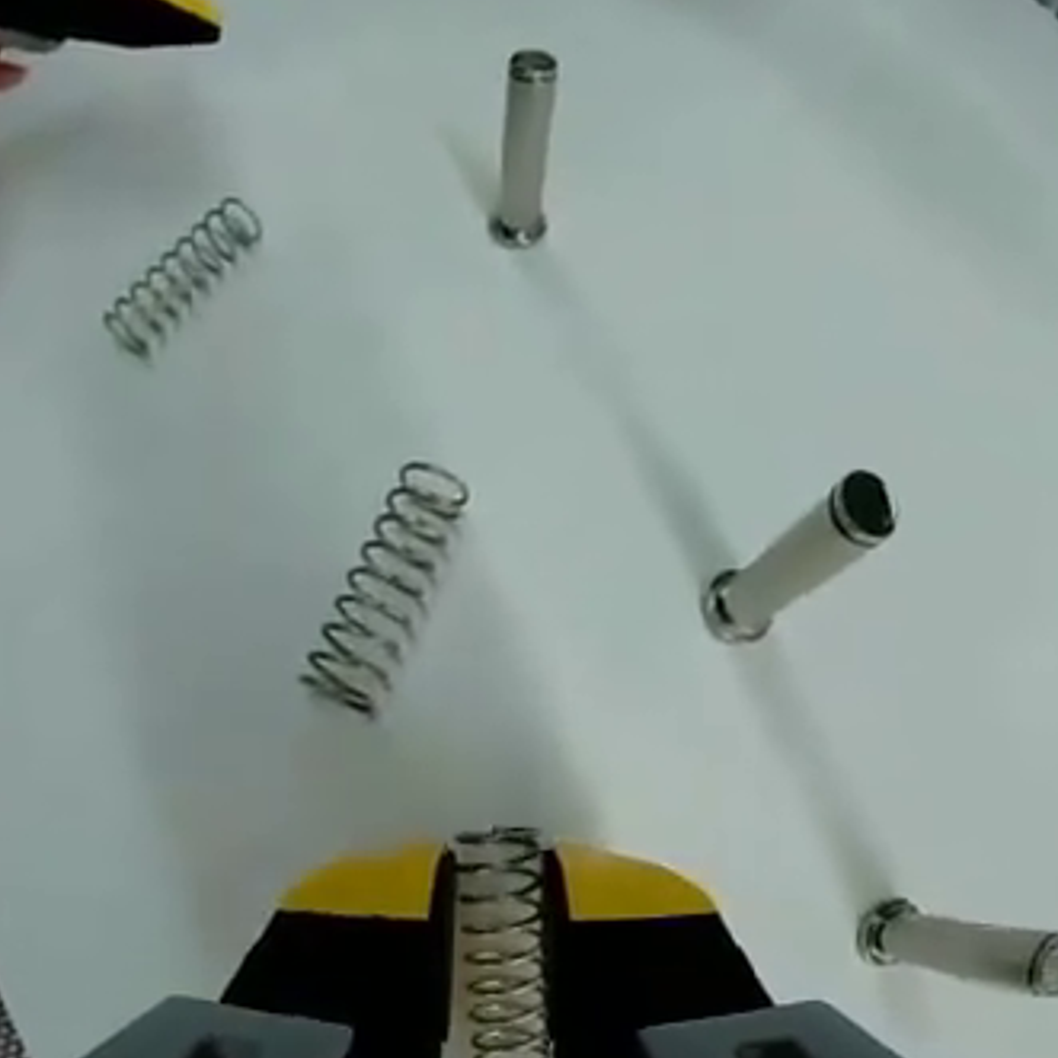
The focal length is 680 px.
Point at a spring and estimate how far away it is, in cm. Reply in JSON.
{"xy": [365, 640], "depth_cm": 13.9}
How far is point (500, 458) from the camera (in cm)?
15.4
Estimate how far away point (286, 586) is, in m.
0.142
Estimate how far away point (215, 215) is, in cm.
18.2
